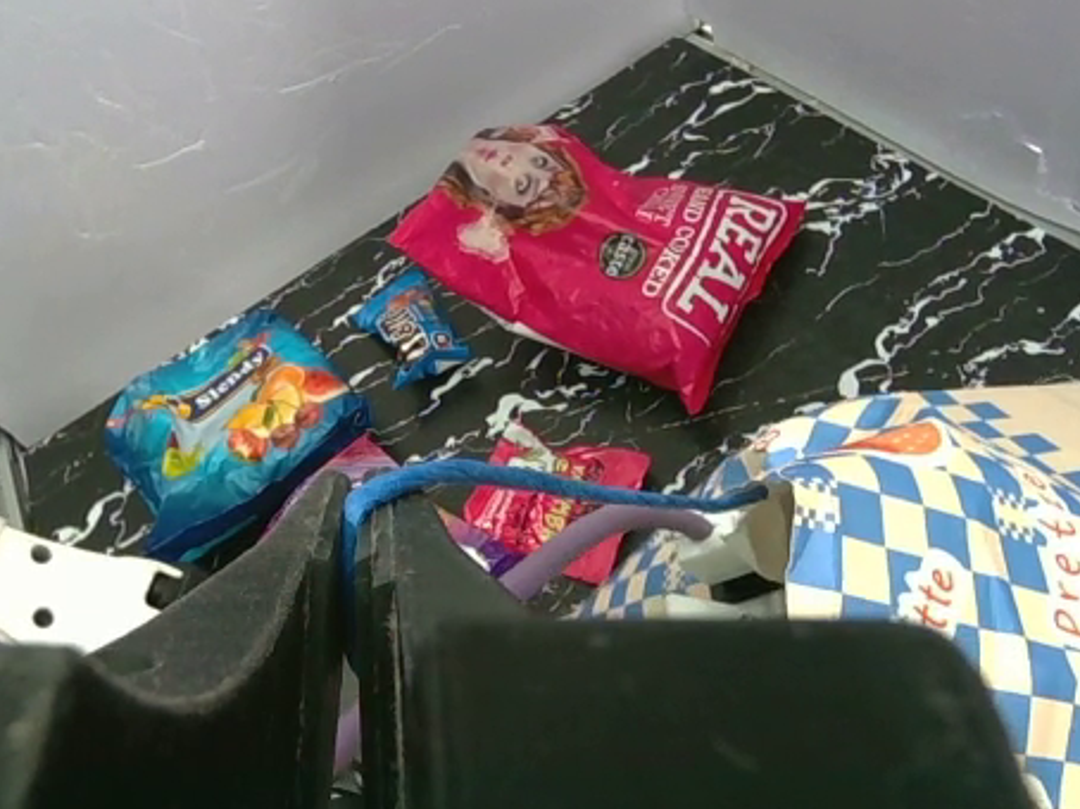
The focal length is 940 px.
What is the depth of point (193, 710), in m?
0.05
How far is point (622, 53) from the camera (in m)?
0.85
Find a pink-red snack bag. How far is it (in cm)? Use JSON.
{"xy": [629, 270], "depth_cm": 60.5}
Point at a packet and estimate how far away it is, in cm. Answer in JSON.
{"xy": [215, 431], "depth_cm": 66.1}
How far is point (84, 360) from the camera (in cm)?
82.3
